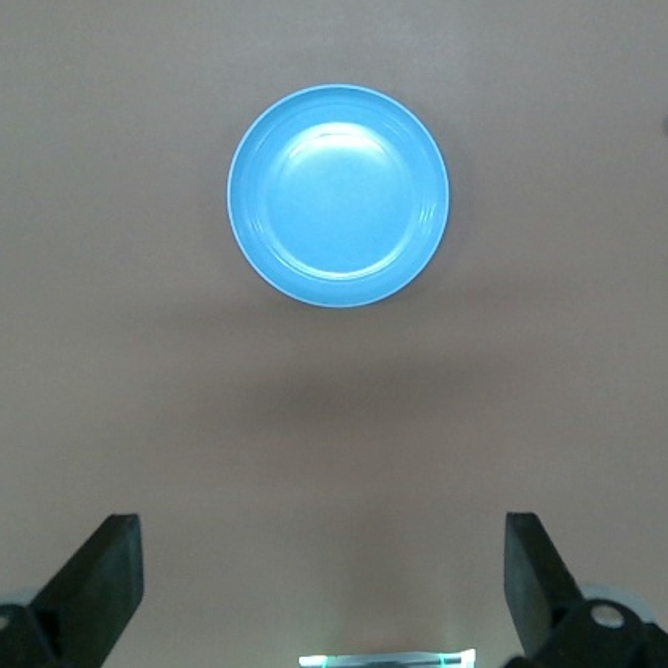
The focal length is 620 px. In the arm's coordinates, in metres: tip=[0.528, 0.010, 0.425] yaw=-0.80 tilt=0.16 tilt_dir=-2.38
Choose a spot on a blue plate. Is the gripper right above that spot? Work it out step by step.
Blue plate: pixel (336, 175)
Spot straight below the gripper: (353, 249)
Gap right in the picture ≈ -0.014 m
Gap up in the picture ≈ 0.068 m
Picture right, in the arm's axes = (cos(yaw), sin(yaw)) = (cos(-0.80), sin(-0.80)) = (0.697, -0.717)
Picture up, in the arm's axes = (-sin(yaw), cos(yaw)) = (0.717, 0.697)
Move = gap right × picture right + gap up × picture up = -0.014 × (0.697, -0.717) + 0.068 × (0.717, 0.697) = (0.039, 0.057) m
New position = tip + move = (0.528, 0.010) + (0.039, 0.057) = (0.567, 0.067) m
Length of the move = √(0.039² + 0.057²) = 0.069 m
Lined up (within 0.02 m)? 0.069 ≥ 0.02, so no
